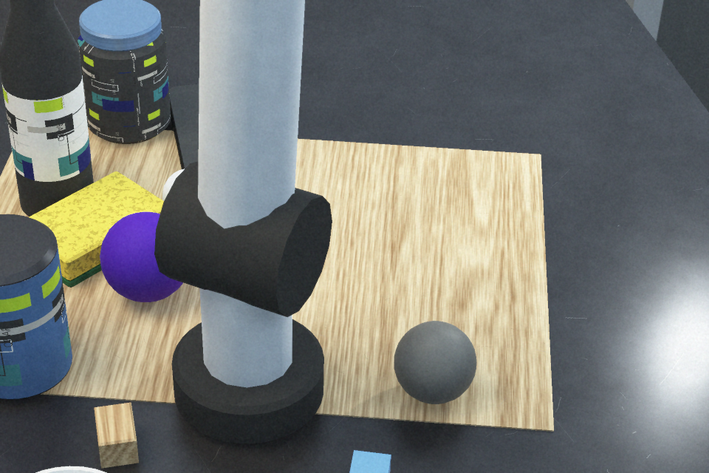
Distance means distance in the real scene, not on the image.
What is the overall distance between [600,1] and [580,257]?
16.49 inches

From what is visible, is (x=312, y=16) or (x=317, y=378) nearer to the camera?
(x=317, y=378)

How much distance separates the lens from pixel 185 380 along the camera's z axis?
0.943m

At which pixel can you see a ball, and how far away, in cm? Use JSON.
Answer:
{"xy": [435, 362], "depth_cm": 94.4}

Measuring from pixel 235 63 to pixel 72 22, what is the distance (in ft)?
2.044

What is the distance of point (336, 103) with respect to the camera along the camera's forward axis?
1278 mm

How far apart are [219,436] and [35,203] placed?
0.950ft

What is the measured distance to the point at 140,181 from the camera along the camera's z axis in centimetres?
117.6

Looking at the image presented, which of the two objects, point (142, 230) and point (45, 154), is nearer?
point (142, 230)

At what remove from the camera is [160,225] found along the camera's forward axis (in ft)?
2.875

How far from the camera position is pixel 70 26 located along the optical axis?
1373 mm

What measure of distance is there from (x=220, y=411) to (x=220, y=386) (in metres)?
0.020

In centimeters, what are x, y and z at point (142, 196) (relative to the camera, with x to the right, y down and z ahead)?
(-16.7, -3.2, 111.6)

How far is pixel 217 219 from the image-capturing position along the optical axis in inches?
33.97

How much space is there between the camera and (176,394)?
95.9 cm

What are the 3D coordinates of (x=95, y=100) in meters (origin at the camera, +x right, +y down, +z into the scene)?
(-0.217, -0.114, 1.192)

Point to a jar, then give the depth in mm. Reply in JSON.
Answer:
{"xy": [124, 70], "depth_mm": 1166}

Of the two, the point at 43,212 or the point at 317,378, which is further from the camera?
the point at 43,212

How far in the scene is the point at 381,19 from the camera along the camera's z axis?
4.591 feet
